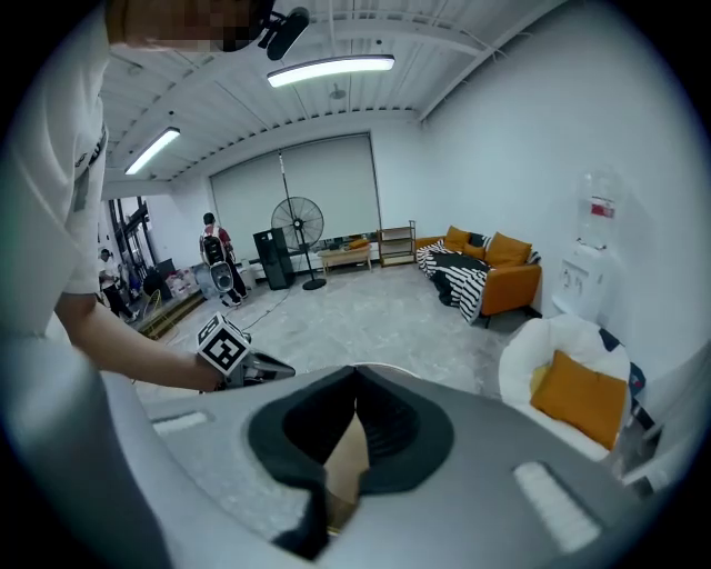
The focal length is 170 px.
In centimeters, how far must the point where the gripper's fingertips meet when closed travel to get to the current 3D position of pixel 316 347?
149.4

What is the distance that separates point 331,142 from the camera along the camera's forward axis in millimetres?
2661

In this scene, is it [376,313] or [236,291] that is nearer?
[376,313]

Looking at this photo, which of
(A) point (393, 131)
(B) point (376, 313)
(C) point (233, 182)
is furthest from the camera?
(C) point (233, 182)

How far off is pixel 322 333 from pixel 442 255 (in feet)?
6.149

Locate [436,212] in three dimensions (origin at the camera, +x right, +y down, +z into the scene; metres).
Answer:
(1.497, -1.336, 2.871)

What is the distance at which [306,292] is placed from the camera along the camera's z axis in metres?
2.608

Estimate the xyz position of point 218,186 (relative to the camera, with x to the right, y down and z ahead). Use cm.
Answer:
(-308.6, -214.7, 274.1)

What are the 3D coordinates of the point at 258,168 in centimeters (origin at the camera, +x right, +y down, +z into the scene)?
(-204.1, -235.7, 273.1)

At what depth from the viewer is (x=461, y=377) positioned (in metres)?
0.936

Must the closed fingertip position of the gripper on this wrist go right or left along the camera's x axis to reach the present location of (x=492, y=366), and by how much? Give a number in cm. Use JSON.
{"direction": "right", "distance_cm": 98.6}

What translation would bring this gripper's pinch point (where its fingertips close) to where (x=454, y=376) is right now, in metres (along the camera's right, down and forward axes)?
(0.675, 0.588, 0.853)

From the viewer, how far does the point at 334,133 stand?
248.8cm

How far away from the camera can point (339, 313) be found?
192.1 centimetres

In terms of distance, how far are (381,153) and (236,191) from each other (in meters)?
3.102

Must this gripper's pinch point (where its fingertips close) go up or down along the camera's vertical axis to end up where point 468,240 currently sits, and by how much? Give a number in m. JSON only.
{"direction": "up", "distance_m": 0.646}

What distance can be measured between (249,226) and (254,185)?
0.893 m

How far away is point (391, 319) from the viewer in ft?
5.498

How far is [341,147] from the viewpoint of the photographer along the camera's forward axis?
271.0 cm

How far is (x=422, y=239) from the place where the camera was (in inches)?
102.42

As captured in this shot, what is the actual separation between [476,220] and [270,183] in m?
3.715

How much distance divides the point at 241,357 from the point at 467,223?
2.750 meters

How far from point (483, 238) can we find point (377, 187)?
214.5cm

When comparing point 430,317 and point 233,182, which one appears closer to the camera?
point 430,317

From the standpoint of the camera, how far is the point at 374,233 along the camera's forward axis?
3504 millimetres

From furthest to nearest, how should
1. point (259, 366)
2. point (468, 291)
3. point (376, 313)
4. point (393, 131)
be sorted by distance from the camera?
point (393, 131), point (376, 313), point (468, 291), point (259, 366)

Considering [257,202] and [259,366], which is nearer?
[259,366]
